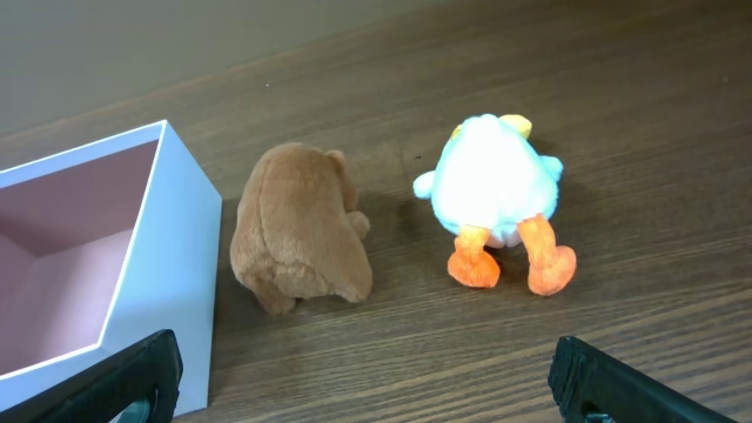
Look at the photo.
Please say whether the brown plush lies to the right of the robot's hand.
no
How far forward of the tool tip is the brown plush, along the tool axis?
4.4 inches
